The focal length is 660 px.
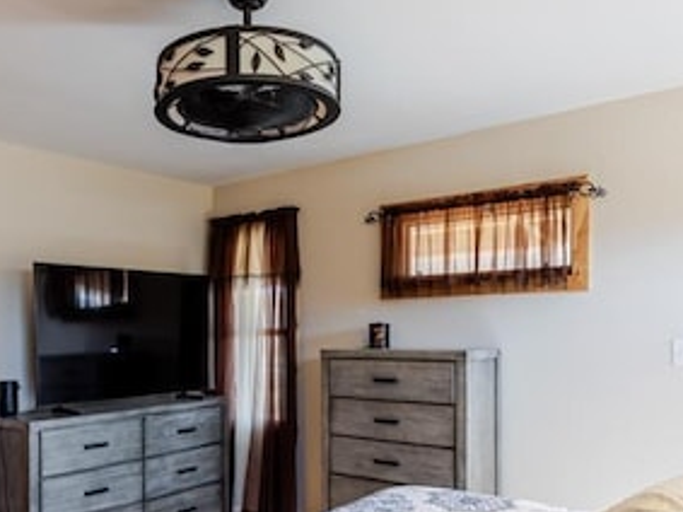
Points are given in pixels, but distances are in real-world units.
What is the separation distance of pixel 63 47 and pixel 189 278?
2.01 m

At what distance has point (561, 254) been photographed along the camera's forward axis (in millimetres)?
3504

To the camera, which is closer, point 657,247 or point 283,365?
point 657,247

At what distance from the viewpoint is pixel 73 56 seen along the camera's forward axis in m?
2.59

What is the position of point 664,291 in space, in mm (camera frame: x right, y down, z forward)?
(1465, 185, 3271)

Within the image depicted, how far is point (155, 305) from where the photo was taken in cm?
405

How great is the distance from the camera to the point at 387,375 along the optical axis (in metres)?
3.57

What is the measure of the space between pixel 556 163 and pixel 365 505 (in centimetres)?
214

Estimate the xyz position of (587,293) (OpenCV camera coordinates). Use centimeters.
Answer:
(119, 21, 346)

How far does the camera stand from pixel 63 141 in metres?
3.68

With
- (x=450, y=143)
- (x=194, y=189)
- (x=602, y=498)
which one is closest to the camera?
(x=602, y=498)

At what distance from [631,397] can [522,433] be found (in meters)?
0.56

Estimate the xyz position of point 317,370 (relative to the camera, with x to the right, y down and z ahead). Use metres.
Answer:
(-0.18, 0.77, 4.32)

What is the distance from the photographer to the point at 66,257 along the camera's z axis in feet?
12.8

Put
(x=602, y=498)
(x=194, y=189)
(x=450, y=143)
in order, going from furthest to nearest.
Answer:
1. (x=194, y=189)
2. (x=450, y=143)
3. (x=602, y=498)

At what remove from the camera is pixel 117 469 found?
11.4ft

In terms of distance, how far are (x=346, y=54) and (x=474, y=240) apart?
1442 millimetres

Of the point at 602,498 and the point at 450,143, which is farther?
the point at 450,143

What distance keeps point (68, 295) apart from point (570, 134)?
280 cm

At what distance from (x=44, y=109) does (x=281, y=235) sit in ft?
5.86

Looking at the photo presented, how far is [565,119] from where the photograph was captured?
360 centimetres

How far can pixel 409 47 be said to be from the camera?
2.73 metres
